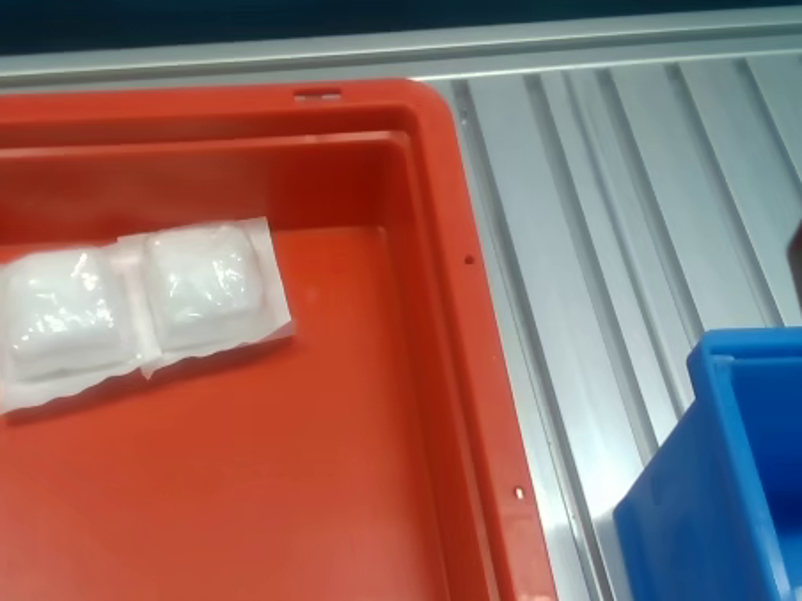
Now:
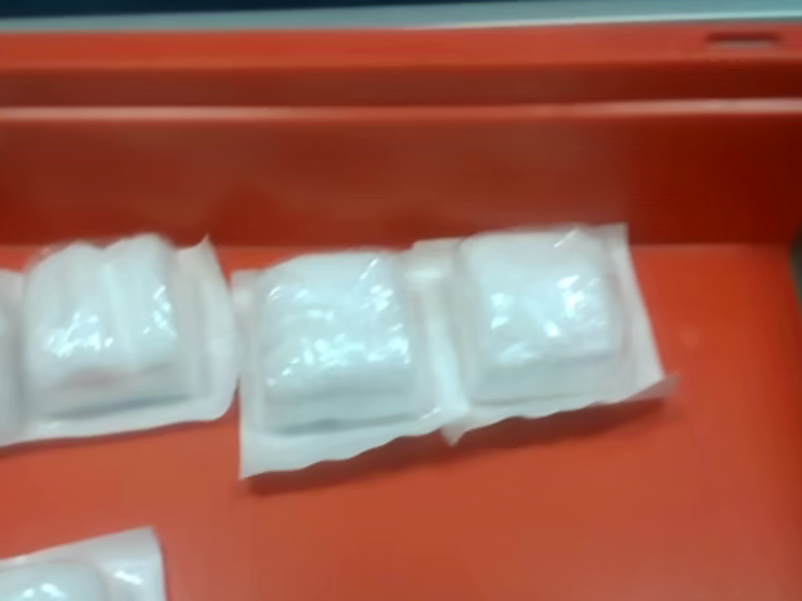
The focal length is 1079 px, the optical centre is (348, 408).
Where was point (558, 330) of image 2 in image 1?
[212, 297]
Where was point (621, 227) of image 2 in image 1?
[264, 220]
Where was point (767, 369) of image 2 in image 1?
[363, 312]
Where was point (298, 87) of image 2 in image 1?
[15, 137]
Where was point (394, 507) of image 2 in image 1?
[112, 426]
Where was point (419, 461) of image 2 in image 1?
[129, 393]
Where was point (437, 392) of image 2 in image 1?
[138, 344]
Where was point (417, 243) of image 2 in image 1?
[120, 238]
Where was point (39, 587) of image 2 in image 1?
out of view
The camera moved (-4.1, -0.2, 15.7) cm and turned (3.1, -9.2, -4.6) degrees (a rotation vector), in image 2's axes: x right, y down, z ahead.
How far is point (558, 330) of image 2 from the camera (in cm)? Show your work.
In image 1: (212, 297)
Lens distortion: small
With the camera's turn undone = (212, 297) rotated by (-3.1, 9.2, 4.6) degrees = (393, 353)
Disparity in x = 393 - 558 = -165 px
Pixels from centre = 393 - 348 = 45 px
Depth = (focal length × move right - pixels from centre × move ahead) / disparity = (1079 × (-4.1) - 45 × 15.7) / (-165) = (-4423.9 - 706.5) / (-165) = -5130.4 / (-165) = 31.1 cm
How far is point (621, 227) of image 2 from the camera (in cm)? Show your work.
In image 1: (264, 220)
Lens distortion: small
With the camera's turn undone = (264, 220) rotated by (-3.1, 9.2, 4.6) degrees = (450, 280)
Disparity in x = 450 - 621 = -171 px
Pixels from centre = 450 - 348 = 102 px
Depth = (focal length × move right - pixels from centre × move ahead) / disparity = (1079 × (-4.1) - 102 × 15.7) / (-171) = (-4423.9 - 1601.4) / (-171) = -6025.3 / (-171) = 35.2 cm
